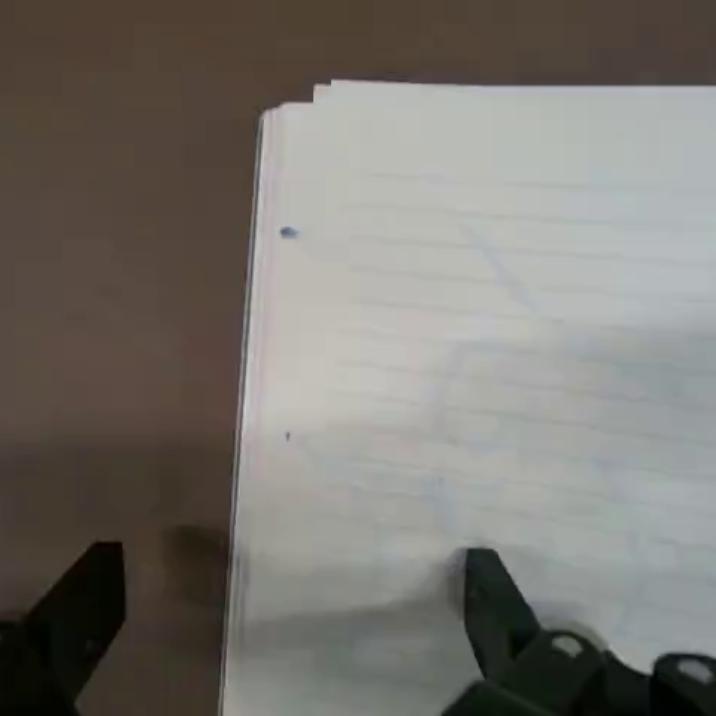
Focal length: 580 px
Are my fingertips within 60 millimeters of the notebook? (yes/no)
no
